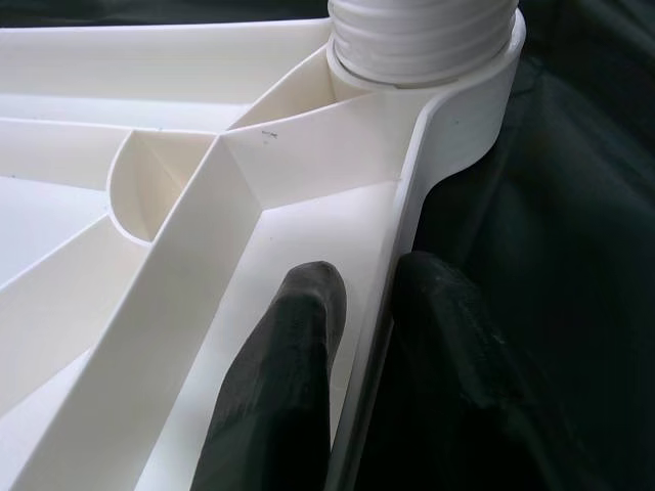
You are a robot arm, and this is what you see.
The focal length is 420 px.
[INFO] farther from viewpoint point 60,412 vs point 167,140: point 167,140
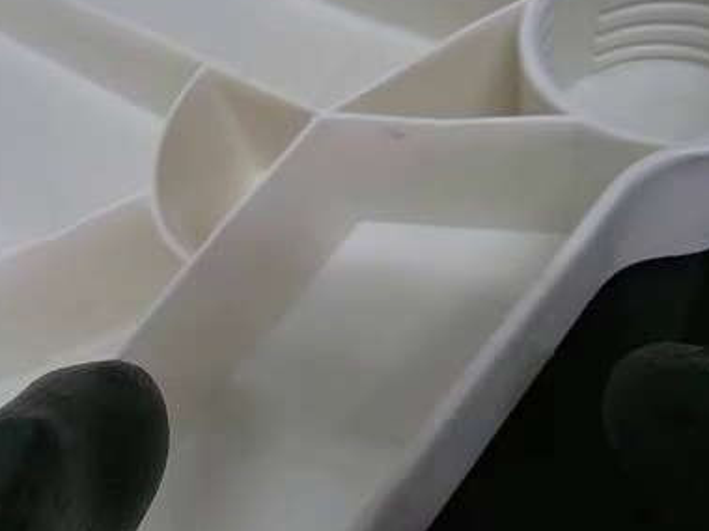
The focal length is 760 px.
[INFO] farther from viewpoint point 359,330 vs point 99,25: point 99,25
